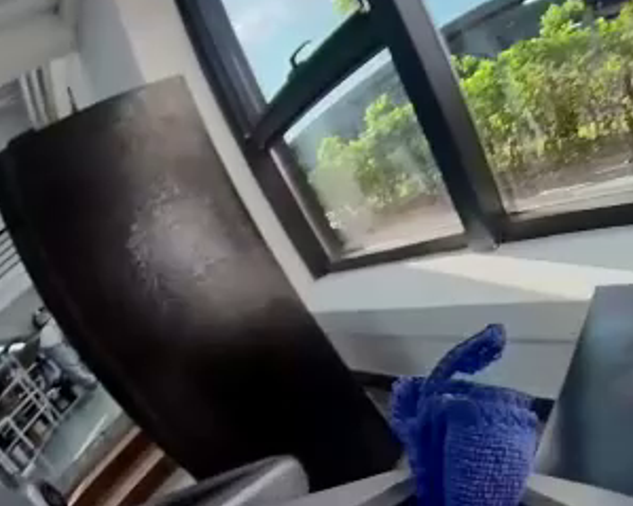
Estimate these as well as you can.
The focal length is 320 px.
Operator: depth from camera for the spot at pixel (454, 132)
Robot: The spot at pixel (454, 132) is at a depth of 70.6 centimetres.
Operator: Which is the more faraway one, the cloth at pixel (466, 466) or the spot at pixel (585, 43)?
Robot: In terms of distance to the camera, between the cloth at pixel (466, 466) and the spot at pixel (585, 43) the larger belongs to the spot at pixel (585, 43).
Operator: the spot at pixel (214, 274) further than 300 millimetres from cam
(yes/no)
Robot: Yes
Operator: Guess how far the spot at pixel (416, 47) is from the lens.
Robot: The spot at pixel (416, 47) appears at a camera distance of 67.7 centimetres.
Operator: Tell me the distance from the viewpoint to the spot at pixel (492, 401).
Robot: The camera sees the spot at pixel (492, 401) at a depth of 6.4 centimetres.
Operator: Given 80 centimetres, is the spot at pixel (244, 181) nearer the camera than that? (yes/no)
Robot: No
